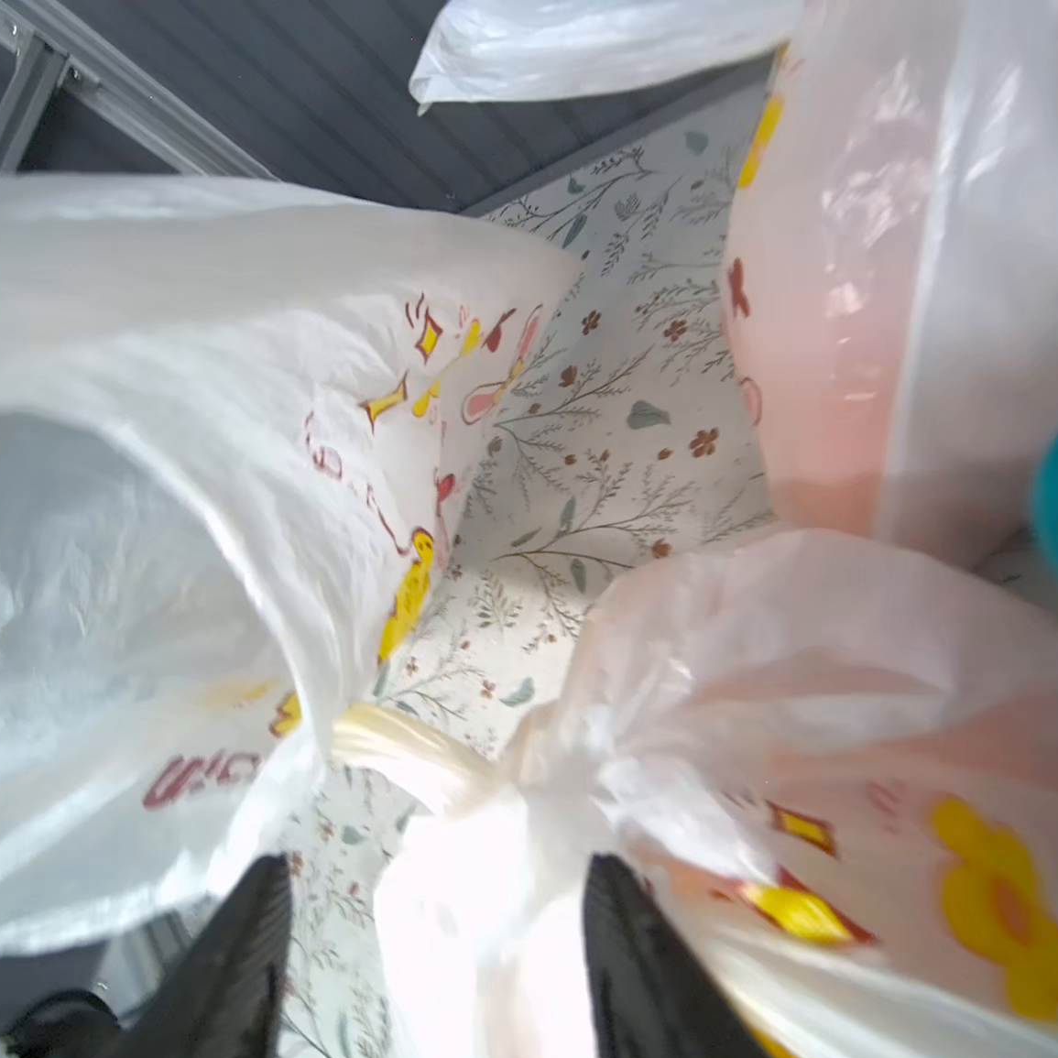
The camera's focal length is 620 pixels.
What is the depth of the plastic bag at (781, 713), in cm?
13.6
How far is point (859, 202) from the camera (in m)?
0.176
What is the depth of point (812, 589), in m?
0.163
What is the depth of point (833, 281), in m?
0.190
